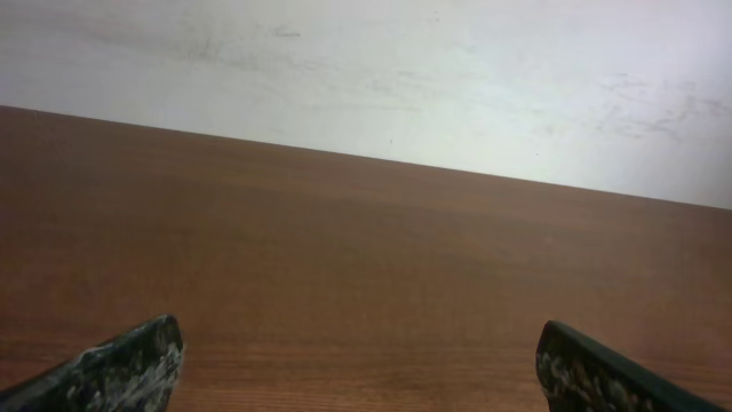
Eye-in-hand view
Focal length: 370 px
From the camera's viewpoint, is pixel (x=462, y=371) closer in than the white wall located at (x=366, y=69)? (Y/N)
Y
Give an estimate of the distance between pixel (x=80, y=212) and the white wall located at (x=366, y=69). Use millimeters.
approx. 408 millimeters
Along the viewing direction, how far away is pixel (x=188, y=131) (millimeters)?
approx. 591 millimeters
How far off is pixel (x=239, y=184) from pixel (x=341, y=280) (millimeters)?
approx. 209 millimeters
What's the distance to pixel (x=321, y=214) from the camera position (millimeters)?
approx. 456 millimeters
